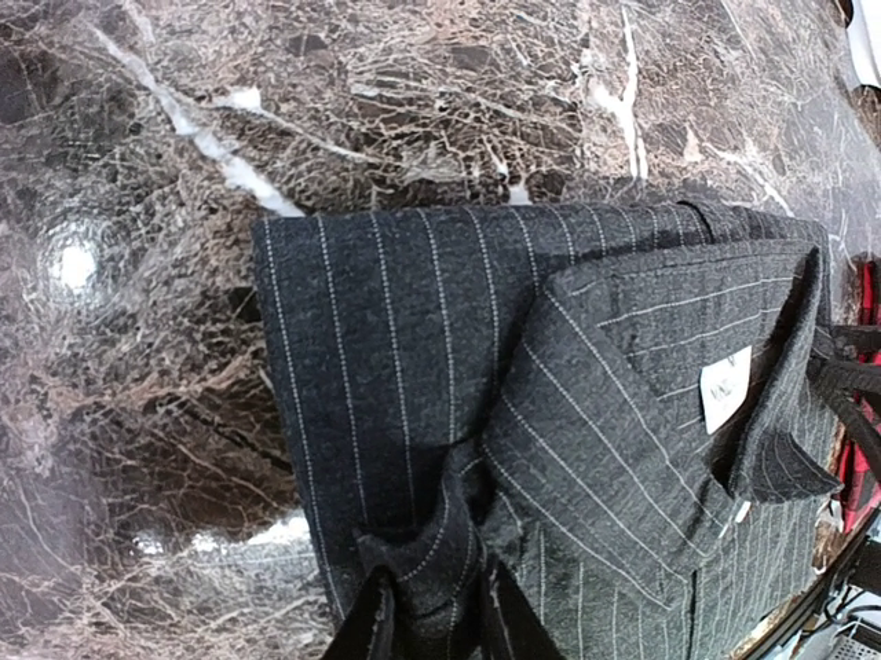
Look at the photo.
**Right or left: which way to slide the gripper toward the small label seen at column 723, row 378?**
right

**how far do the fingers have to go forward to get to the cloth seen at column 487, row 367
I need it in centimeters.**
3.2

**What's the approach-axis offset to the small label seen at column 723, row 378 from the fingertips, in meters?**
0.054

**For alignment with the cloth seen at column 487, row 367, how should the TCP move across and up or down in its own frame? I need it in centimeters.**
1.1 right, then 3.6 up

